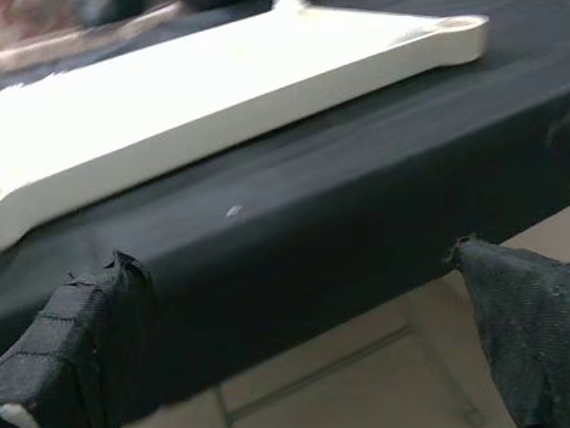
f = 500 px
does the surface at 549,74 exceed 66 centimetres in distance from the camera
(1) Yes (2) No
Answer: (2) No
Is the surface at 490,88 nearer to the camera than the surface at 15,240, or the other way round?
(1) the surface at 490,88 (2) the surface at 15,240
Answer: (2) the surface at 15,240
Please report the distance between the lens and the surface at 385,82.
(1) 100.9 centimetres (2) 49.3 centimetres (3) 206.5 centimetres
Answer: (2) 49.3 centimetres
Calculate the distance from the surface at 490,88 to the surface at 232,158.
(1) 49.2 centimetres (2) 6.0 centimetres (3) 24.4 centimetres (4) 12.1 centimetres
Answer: (3) 24.4 centimetres
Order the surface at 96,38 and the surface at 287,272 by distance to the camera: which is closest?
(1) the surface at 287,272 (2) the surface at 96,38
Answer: (1) the surface at 287,272
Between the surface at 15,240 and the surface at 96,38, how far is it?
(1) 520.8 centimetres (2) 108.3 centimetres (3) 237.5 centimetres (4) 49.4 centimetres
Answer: (2) 108.3 centimetres
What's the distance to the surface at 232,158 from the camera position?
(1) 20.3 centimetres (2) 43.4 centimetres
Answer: (2) 43.4 centimetres
